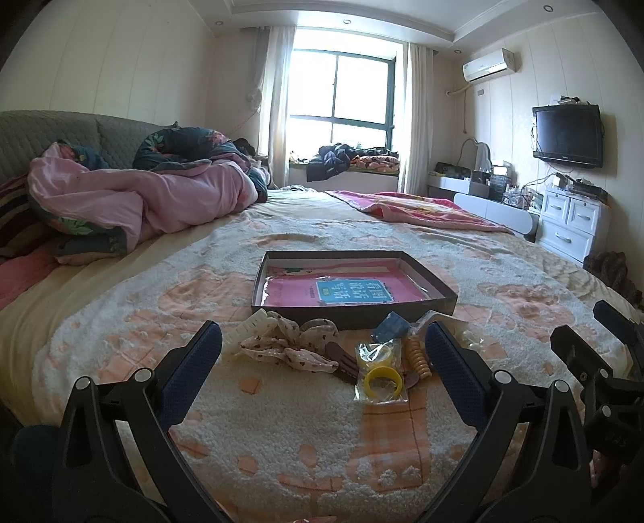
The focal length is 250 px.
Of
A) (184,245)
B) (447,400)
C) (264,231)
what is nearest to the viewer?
(447,400)

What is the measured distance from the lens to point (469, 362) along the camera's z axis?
0.073 m

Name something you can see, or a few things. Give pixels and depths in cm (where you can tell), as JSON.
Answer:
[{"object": "pink booklet", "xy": [345, 290], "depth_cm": 42.2}, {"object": "fluffy cream-and-peach blanket", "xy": [305, 454], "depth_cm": 15.1}, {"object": "shallow dark box", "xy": [442, 295]}, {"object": "spotted fabric scrunchie", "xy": [290, 345], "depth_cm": 25.4}, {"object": "orange spiral hair tie", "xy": [418, 360]}, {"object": "clear bag", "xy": [382, 381]}]

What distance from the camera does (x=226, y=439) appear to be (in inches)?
6.08

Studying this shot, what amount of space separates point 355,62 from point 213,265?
12.708 feet

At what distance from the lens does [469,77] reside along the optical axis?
2.044m

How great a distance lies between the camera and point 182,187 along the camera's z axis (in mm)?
700

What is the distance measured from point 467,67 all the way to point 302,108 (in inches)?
92.58

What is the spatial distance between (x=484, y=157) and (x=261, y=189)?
8.459 feet

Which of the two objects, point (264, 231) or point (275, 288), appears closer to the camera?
point (275, 288)

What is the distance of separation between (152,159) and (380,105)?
3384 mm

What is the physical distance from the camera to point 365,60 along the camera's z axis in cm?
289.0

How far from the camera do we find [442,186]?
2.665 meters

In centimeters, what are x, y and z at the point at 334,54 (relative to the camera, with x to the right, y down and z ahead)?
(20.1, -302.5, 281.2)

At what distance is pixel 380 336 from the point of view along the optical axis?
27.3 cm

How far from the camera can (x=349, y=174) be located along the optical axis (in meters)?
2.919

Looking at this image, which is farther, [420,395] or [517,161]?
[517,161]

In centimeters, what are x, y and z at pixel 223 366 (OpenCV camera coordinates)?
(-10.4, 11.8, 23.4)
